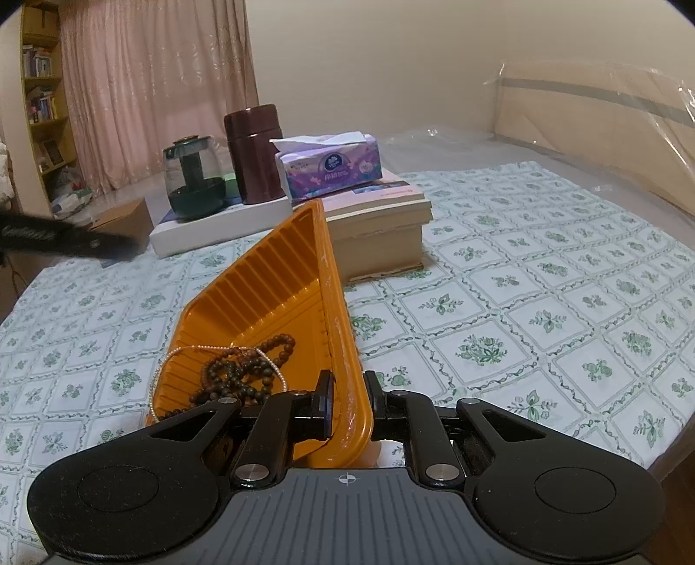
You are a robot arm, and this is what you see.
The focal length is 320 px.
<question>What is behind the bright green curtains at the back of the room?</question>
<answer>The curtains are pink rather than bright green, and they are closed, so what is behind them can't be seen.</answer>
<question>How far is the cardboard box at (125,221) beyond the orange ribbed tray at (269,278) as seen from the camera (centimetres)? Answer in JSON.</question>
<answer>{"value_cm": 27.1}</answer>
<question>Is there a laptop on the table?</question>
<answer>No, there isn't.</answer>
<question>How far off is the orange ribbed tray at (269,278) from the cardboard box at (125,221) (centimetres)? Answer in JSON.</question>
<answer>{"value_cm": 51.4}</answer>
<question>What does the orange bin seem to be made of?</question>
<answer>It seems to be made of shiny plastic.</answer>
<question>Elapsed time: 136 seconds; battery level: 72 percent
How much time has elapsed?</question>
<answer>The elapsed time is 136 seconds.</answer>
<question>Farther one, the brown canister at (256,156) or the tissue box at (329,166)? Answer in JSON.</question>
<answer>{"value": "brown canister"}</answer>
